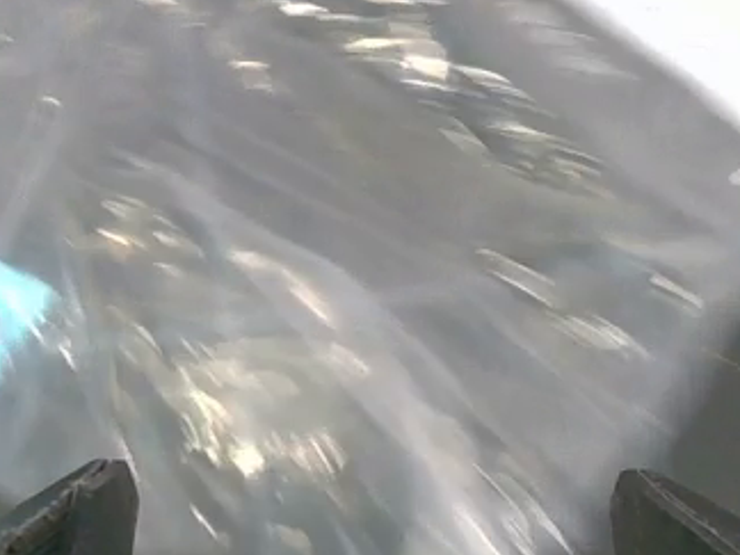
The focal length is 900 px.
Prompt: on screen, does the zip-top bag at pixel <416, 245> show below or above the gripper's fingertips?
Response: above

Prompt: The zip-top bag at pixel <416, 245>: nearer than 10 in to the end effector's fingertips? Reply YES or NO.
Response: YES

